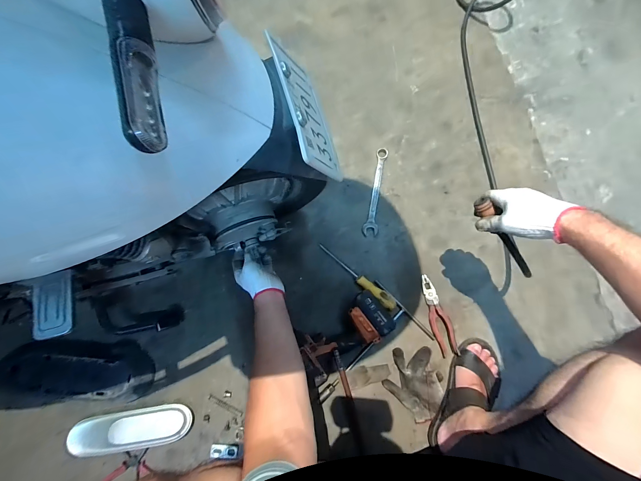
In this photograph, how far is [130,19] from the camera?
0.572 ft

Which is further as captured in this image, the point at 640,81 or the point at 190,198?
the point at 640,81

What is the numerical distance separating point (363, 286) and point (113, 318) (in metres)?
0.614

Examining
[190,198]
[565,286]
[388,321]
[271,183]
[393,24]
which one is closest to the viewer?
[190,198]

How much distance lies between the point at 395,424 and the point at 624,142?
1.133m

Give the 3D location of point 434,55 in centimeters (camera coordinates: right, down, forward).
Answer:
(37.4, -60.3, 90.8)

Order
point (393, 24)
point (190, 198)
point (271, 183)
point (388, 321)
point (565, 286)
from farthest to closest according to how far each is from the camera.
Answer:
point (393, 24) > point (565, 286) > point (388, 321) > point (271, 183) > point (190, 198)

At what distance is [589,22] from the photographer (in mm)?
1059

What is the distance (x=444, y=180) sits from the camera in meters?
0.787

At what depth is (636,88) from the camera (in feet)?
3.260

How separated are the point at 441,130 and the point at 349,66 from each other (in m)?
0.345

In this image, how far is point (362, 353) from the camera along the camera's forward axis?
2.159 feet

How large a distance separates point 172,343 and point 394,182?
714mm

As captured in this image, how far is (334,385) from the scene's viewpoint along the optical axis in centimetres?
65.4

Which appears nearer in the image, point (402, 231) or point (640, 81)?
point (402, 231)

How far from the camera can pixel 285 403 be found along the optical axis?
1.250 feet

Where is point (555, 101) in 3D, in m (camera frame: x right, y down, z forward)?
(0.769, -0.453, 0.909)

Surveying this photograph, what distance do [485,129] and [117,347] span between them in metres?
1.141

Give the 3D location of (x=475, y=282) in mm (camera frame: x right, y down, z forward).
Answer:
(401, 109, 721)

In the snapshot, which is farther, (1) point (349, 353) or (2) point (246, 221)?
(1) point (349, 353)

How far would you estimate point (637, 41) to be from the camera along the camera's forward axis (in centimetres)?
111.9

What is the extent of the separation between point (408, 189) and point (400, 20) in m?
0.609

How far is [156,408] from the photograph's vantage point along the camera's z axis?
2.095 feet
